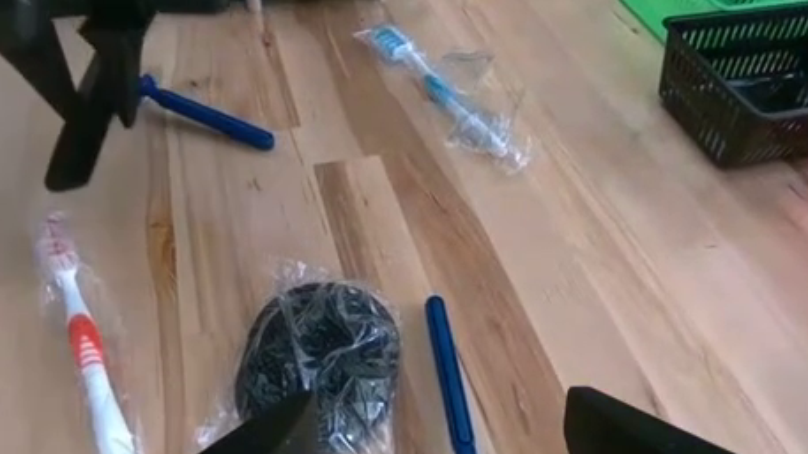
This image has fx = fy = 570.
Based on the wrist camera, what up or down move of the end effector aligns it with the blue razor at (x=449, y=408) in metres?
0.075 m down.

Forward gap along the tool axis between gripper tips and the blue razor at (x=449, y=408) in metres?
Approx. 0.128 m.

